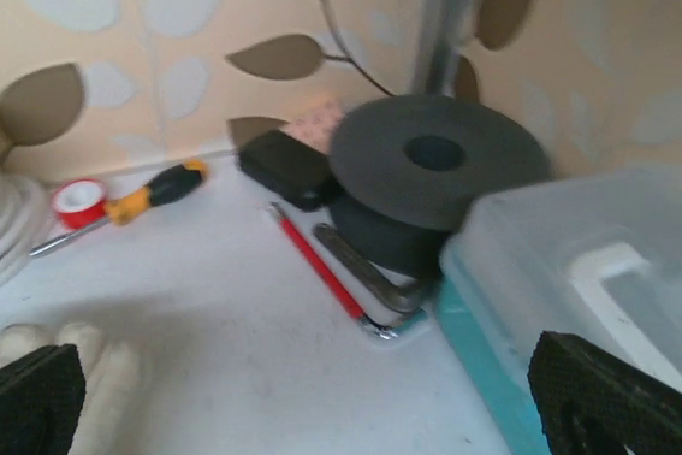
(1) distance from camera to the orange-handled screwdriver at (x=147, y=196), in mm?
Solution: I'd estimate 461 mm.
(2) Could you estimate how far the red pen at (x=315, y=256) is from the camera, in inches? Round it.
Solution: That's 16 in.
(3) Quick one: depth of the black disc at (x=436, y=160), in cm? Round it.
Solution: Depth: 44 cm.
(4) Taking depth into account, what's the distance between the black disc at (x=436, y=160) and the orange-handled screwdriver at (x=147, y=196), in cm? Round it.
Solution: ~28 cm
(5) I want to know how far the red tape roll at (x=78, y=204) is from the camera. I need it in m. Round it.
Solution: That's 0.45 m.
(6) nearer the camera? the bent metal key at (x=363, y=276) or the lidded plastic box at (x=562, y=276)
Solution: It looks like the lidded plastic box is nearer.
